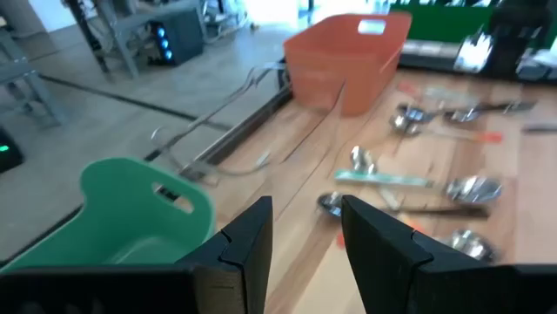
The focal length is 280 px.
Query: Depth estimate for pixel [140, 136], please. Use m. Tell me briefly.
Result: 2.10 m, roughly.
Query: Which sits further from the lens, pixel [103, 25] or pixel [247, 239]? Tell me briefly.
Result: Pixel [103, 25].
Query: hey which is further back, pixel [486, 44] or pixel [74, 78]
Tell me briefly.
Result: I think pixel [74, 78].
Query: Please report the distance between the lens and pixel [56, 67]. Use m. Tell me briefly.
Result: Pixel [56, 67] sits about 3.59 m away.
